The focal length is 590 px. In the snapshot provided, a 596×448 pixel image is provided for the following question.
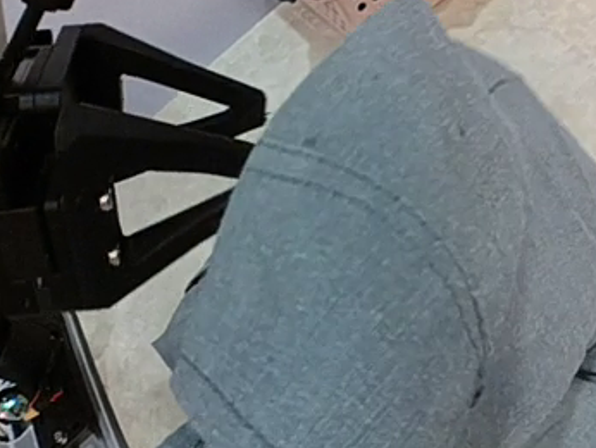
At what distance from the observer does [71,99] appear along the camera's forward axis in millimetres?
191

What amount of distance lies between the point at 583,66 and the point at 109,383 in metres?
0.45

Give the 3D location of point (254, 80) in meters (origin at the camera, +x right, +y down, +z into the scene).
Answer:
(-0.043, -0.136, 0.550)

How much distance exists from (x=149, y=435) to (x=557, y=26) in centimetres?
44.8

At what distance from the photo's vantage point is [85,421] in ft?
1.46

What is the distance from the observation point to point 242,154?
0.626 feet

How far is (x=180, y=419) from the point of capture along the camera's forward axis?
41.6cm

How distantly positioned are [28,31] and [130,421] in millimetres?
343

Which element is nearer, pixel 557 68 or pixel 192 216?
pixel 192 216

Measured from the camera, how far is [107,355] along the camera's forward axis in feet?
1.58

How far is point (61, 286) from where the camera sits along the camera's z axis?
0.593 feet

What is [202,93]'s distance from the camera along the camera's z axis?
0.24m

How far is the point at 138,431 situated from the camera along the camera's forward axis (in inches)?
16.93

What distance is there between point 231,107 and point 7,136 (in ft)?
0.34

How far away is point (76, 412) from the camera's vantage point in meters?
0.45

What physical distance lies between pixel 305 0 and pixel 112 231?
0.42 m

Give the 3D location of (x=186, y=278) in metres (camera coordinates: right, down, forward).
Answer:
(-0.091, 0.044, 0.477)

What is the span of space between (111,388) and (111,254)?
0.32 metres

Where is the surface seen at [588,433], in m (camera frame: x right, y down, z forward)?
(0.144, 0.108, 0.260)
